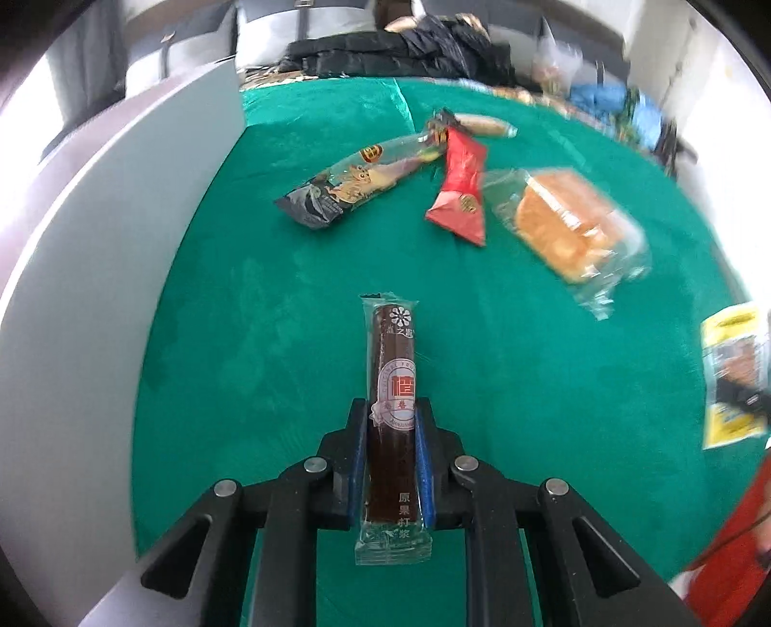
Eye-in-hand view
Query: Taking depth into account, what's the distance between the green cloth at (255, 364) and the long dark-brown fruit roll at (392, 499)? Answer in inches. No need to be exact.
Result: 4 inches.
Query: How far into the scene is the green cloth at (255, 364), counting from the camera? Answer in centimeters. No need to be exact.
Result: 14 centimeters.
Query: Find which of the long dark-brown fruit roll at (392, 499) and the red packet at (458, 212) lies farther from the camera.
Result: The red packet.
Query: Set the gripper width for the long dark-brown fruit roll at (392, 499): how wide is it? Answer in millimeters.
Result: 15 millimeters.
